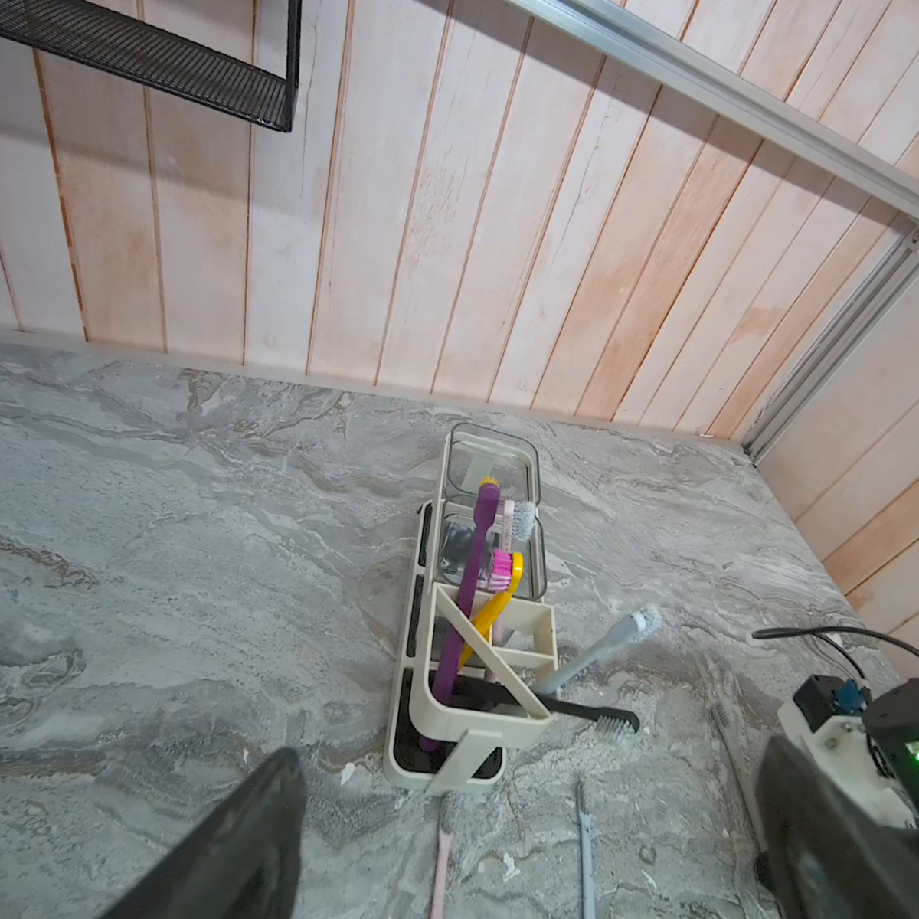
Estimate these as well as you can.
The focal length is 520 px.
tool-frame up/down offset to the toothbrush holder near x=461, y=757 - 18.3 centimetres down.
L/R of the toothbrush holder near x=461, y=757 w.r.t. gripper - Left.
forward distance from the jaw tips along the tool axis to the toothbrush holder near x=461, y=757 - 13.2 centimetres.
